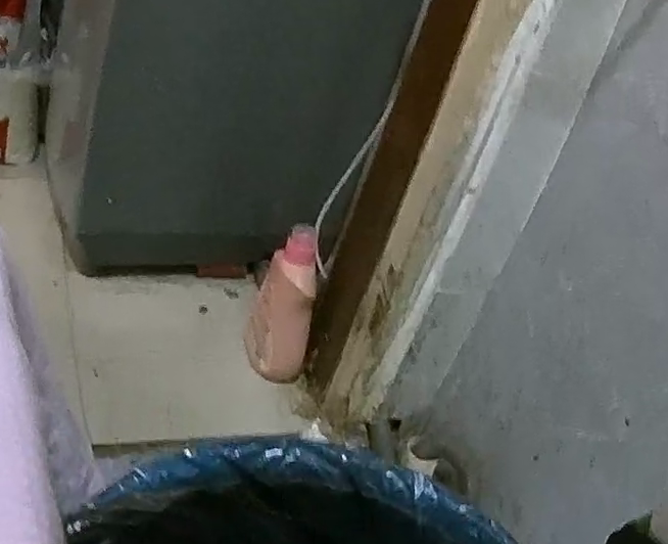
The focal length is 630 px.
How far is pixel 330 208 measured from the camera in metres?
1.068

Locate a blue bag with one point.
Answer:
[279,464]

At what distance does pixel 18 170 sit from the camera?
1.287 m

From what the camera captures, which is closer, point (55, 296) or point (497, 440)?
point (497, 440)

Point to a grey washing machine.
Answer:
[258,9]

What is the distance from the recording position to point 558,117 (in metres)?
0.697

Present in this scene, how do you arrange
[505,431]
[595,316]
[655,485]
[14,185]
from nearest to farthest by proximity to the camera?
[655,485] → [595,316] → [505,431] → [14,185]

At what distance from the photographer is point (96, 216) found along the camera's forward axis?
0.957 meters

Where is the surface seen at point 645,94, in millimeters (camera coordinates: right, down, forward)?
(341, -208, 615)

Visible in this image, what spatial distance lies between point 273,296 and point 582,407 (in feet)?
1.481

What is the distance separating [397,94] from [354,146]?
1.019 ft

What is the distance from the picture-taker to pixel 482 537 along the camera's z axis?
11.81 inches

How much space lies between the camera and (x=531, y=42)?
63.7cm

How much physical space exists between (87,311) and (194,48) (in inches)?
17.49

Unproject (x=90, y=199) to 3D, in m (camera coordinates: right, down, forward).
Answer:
(-0.379, -0.124, 0.936)

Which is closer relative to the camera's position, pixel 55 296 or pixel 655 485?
pixel 655 485

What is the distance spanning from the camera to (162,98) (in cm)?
89.6

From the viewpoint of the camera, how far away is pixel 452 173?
71.1 centimetres

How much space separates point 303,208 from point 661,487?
0.755 m
